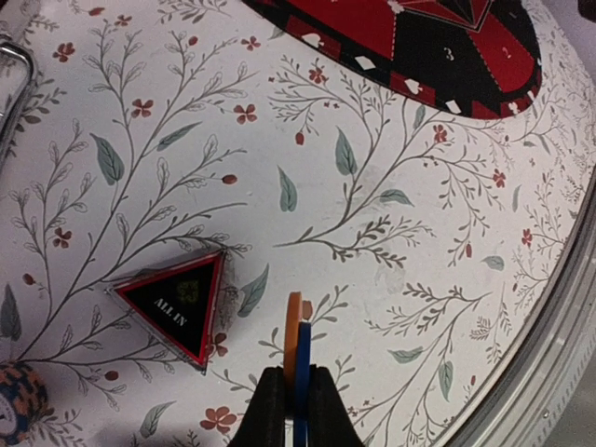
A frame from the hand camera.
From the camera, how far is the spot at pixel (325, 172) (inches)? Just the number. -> 7.4
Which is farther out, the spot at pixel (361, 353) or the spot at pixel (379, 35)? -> spot at pixel (379, 35)
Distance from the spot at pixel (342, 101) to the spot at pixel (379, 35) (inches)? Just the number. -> 3.0
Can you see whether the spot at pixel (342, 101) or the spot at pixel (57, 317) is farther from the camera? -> spot at pixel (342, 101)
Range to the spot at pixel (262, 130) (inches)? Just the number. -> 7.2
